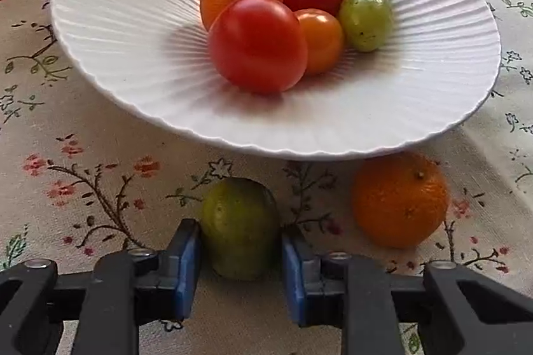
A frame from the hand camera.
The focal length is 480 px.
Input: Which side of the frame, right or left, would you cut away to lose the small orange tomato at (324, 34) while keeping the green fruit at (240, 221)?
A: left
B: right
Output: B
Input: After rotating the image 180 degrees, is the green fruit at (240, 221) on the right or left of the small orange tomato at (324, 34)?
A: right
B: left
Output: A
